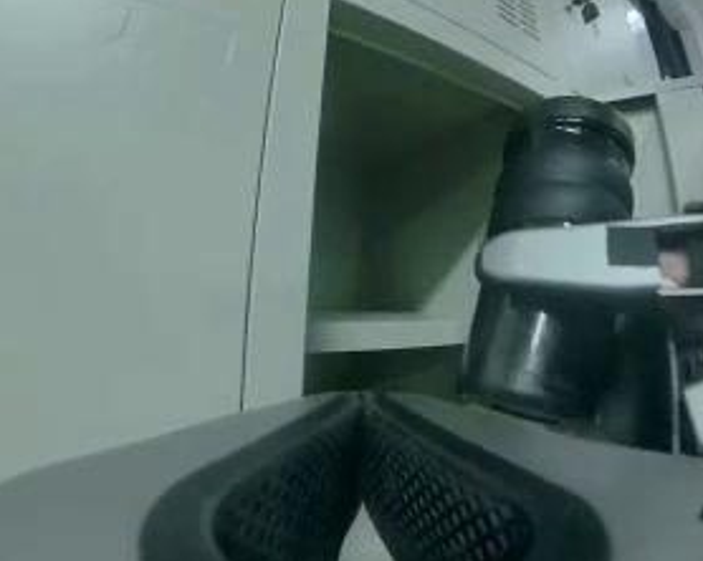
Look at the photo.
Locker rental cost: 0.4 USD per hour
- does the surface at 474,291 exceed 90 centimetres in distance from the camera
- No
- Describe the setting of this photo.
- It shows pale metal lockers or cabinets, with an open compartment that has a shelf inside.
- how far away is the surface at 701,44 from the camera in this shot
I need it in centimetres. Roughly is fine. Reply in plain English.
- The scene depth at the surface at 701,44 is 397 centimetres.
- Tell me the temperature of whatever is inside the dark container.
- I can't tell the temperature of its contents from a photo.
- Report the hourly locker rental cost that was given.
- 0.4 USD per hour
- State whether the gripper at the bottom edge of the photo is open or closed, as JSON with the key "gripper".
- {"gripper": "closed"}
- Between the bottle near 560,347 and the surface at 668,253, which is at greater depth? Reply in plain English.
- Measured from the camera, the farther of the bottle near 560,347 and the surface at 668,253 is the bottle near 560,347.
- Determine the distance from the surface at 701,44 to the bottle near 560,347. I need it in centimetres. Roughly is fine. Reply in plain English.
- The real-world distance between the surface at 701,44 and the bottle near 560,347 is approximately 759 centimetres.
